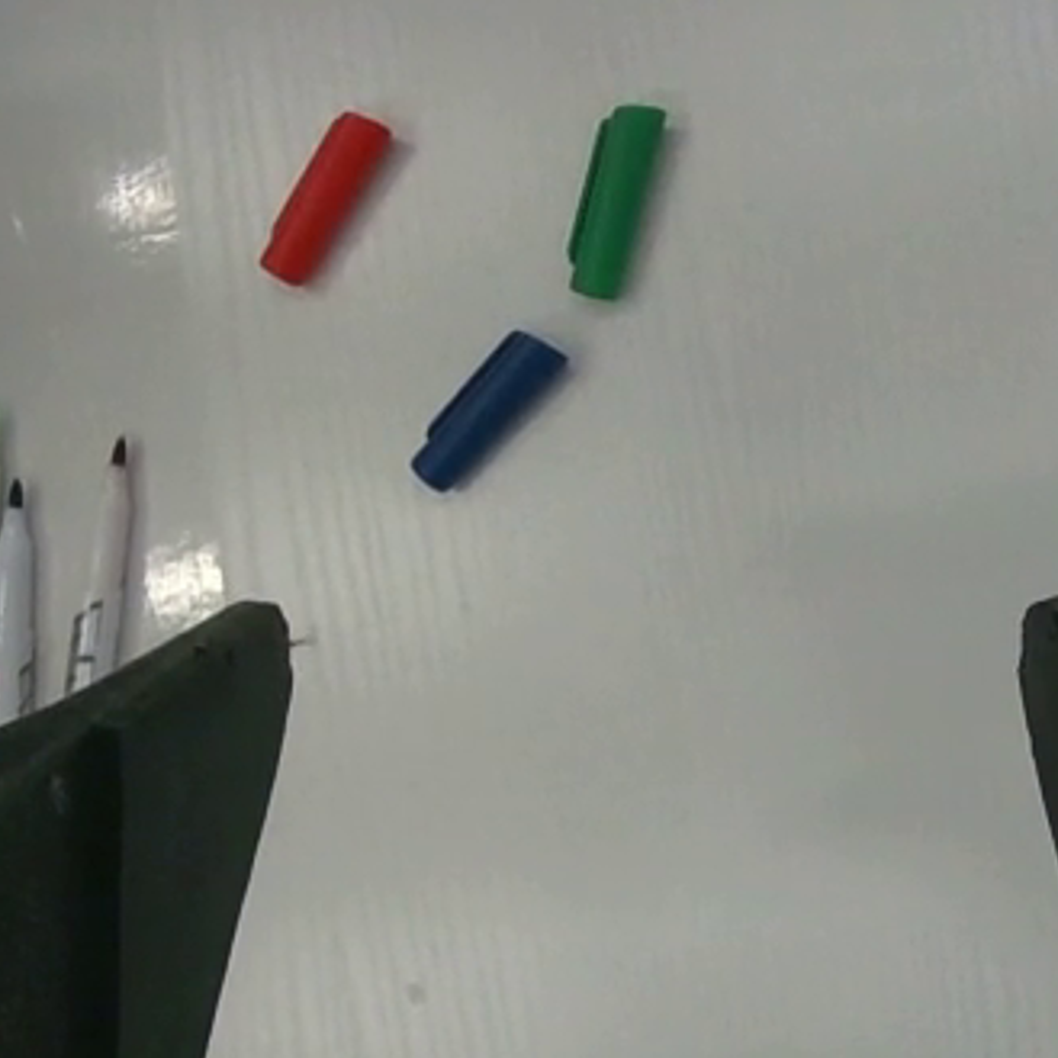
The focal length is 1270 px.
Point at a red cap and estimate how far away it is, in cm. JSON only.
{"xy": [326, 200], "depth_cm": 28.3}
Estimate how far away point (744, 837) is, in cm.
27.7
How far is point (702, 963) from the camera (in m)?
0.279
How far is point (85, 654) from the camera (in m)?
0.297
